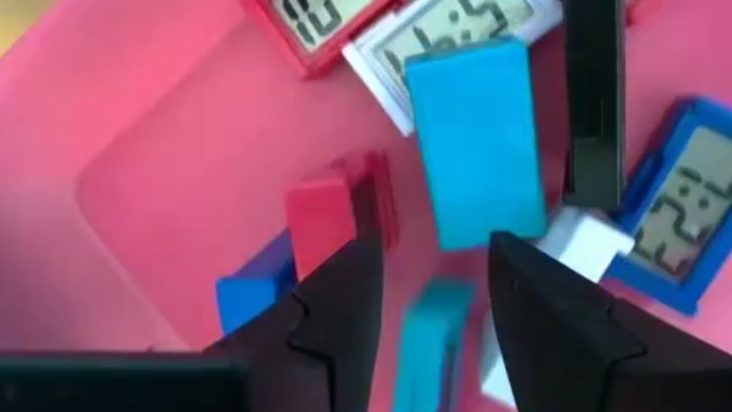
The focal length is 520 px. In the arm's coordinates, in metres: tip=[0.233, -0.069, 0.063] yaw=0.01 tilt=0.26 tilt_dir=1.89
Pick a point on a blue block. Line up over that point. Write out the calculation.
Blue block: at (477, 141)
Going straight down, the gripper lands at: (432, 207)
Gap right in the picture ≈ 0.013 m
Gap up in the picture ≈ 0.021 m
Picture right, in the arm's axes = (cos(yaw), sin(yaw)) = (cos(0.01), sin(0.01)) = (1.000, 0.010)
Picture up, in the arm's axes = (-sin(yaw), cos(yaw)) = (-0.010, 1.000)
Move = gap right * picture right + gap up * picture up = 0.013 * (1.000, 0.010) + 0.021 * (-0.010, 1.000) = (0.013, 0.021) m
Goal = tip + move = (0.233, -0.069) + (0.013, 0.021) = (0.246, -0.048) m
Distance to move = sqrt(0.013^2 + 0.021^2) = 0.025 m
Lined up already (within 0.02 m)? 0.025 >= 0.02, so no
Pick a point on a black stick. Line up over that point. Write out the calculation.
Black stick: at (592, 85)
Going straight down, the gripper lands at: (432, 207)
Gap right in the picture ≈ 0.042 m
Gap up in the picture ≈ 0.036 m
Picture right, in the arm's axes = (cos(yaw), sin(yaw)) = (cos(0.01), sin(0.01)) = (1.000, 0.010)
Picture up, in the arm's axes = (-sin(yaw), cos(yaw)) = (-0.010, 1.000)
Move = gap right * picture right + gap up * picture up = 0.042 * (1.000, 0.010) + 0.036 * (-0.010, 1.000) = (0.042, 0.036) m
Goal = tip + move = (0.233, -0.069) + (0.042, 0.036) = (0.275, -0.033) m
Distance to move = sqrt(0.042^2 + 0.036^2) = 0.055 m
Lined up already (within 0.02 m)? 0.055 >= 0.02, so no
